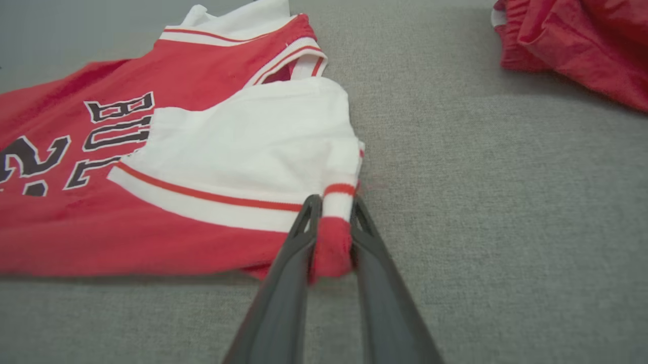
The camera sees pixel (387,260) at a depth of 3 inches.
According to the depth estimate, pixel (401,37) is 9 inches from the camera.
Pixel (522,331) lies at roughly 4 inches from the camera.
